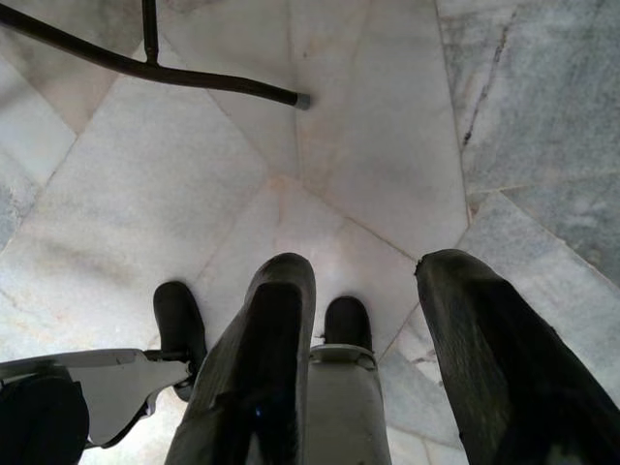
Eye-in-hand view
### Out of pixel (x=577, y=60) and pixel (x=494, y=278), which is closer in?
Pixel (x=494, y=278)

### Find the distance between the pale marble floor at (x=368, y=125) and pixel (x=110, y=347). Give it in millimetres.
575 mm

### Find the real distance, not the image one, between pixel (x=577, y=60) and pixel (x=161, y=323). Give it in millimetres.
786 mm

### If you stretched a string from pixel (x=465, y=46) straight to pixel (x=77, y=229), how long would it be (millimetres)?
725 mm

### what depth is pixel (x=161, y=323) at
Give it in millimetres.
632 mm

### depth from camera for the pale marble floor at (x=368, y=125)
Give it in millimetres.
640 mm

